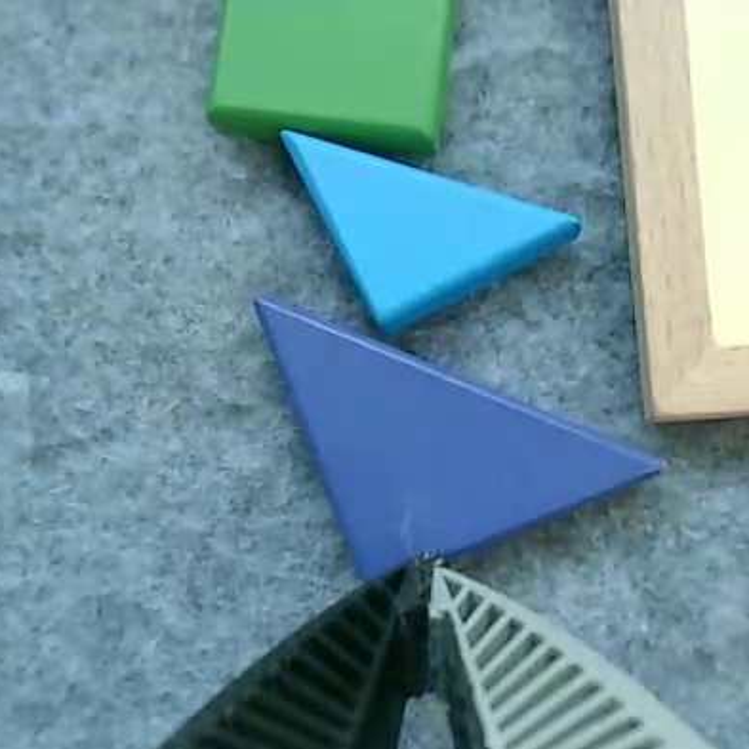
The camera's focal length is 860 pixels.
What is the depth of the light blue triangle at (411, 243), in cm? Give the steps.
Real span: about 2.5 cm
Edges: (384, 332), (433, 174)
Span in pixels = sqrt((433 - 384)^2 + (332 - 174)^2) = 165 px
Depth = focal length * real span / span in pixels = 860 * 2.5 / 165 = 13.0 cm
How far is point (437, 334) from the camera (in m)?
0.13
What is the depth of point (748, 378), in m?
0.12
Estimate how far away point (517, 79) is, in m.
0.14
